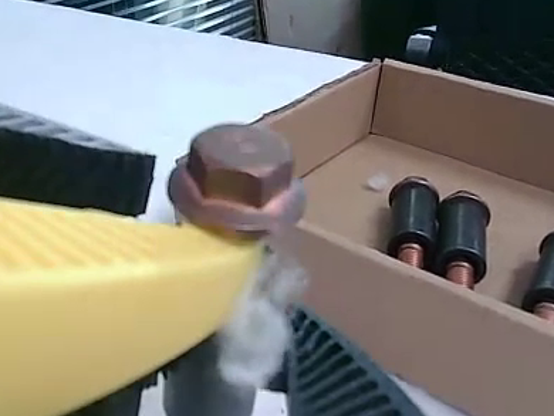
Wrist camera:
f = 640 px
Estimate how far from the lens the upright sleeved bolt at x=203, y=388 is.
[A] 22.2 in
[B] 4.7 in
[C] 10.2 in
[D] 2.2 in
[B]
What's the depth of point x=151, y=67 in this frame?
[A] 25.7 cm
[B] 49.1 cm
[B]
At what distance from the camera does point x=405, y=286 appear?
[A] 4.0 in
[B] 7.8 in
[B]
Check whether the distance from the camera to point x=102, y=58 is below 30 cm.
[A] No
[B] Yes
[A]
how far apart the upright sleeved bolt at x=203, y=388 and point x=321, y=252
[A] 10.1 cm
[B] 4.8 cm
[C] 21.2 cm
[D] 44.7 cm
[A]
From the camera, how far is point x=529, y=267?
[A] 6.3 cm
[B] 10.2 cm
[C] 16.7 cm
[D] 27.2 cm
[D]
